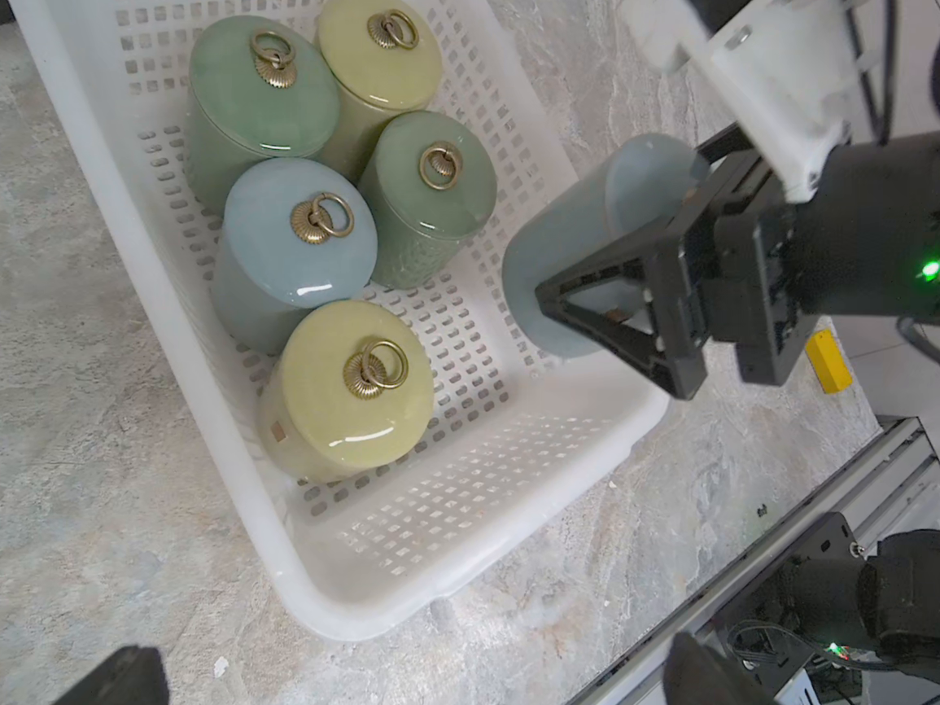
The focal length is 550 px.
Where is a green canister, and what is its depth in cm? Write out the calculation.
Position in the image: (264, 87)
Edges: (186, 137), (320, 54)
Size in the image = √((320 - 186)² + (137 - 54)²) = 158 px
Actual size ≈ 8.7 cm
Depth = focal length × actual size / size in the image = 550 × 8.7 / 158 = 30.3 cm
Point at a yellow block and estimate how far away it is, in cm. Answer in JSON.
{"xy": [833, 375], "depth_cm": 56.4}
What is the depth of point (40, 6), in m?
0.25
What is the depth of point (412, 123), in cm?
32.9
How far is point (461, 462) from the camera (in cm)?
35.4
